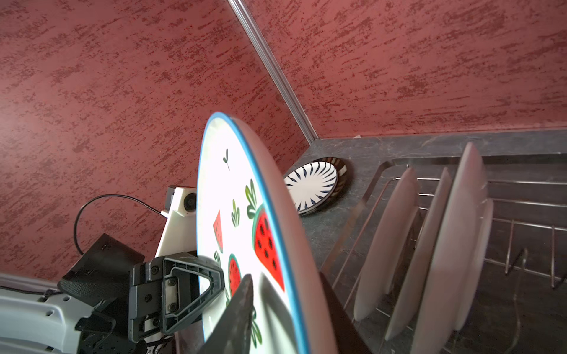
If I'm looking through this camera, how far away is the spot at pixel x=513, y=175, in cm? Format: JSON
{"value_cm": 31.4}
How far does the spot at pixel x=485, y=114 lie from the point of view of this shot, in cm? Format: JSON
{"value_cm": 40.4}
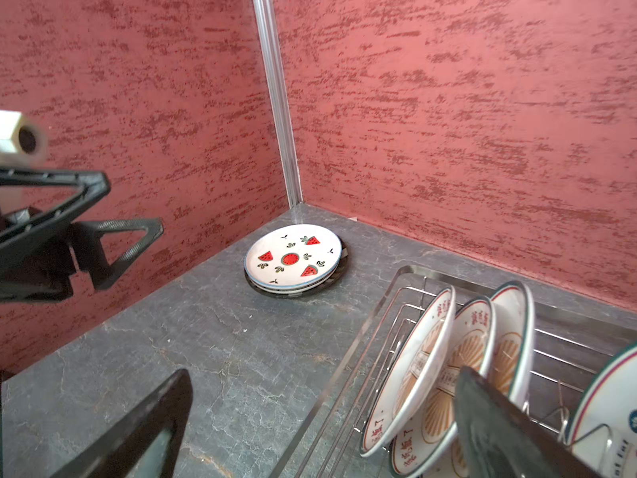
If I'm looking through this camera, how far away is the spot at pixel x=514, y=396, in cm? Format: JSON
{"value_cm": 16.0}
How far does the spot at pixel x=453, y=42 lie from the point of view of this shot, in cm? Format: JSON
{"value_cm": 42.7}
